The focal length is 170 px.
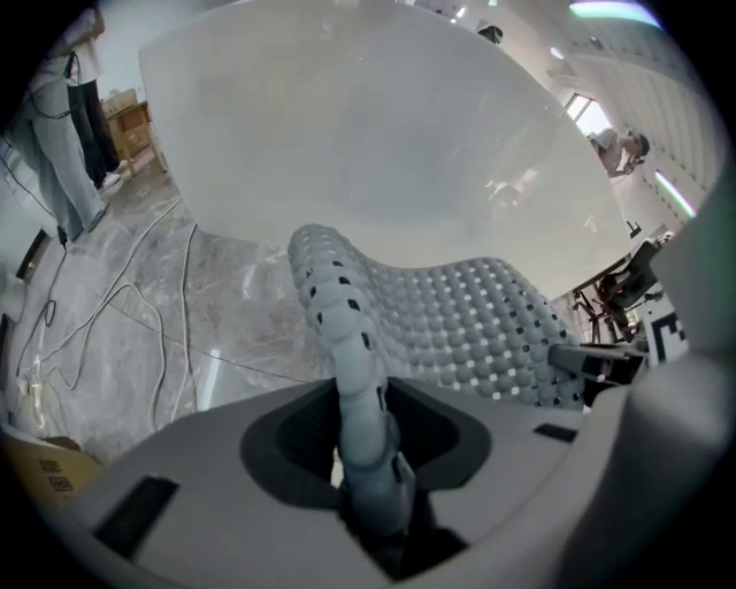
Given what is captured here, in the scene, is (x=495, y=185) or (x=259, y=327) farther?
(x=259, y=327)

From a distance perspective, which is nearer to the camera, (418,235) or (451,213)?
(451,213)

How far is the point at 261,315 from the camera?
39.8 centimetres

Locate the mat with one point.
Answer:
(460, 327)

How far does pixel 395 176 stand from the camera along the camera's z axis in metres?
0.289

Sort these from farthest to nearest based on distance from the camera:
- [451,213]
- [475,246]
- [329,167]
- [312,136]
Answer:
[475,246] → [451,213] → [329,167] → [312,136]

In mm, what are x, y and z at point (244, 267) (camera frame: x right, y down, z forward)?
(-351, -78, 435)

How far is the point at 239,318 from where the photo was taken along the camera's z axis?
0.379 meters

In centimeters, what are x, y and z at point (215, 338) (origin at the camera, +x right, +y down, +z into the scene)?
(-37.2, 10.9, 34.1)

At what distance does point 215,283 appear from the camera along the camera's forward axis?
39.3cm

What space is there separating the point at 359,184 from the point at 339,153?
0.071 m

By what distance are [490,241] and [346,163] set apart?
15.01 inches

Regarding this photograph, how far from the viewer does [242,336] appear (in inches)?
14.34

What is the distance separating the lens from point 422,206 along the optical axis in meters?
0.337

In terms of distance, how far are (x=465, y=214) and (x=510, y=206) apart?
0.106 m

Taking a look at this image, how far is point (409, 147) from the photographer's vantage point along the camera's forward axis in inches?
9.41

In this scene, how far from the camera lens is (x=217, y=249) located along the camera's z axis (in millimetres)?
434

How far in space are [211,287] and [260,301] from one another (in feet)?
0.529
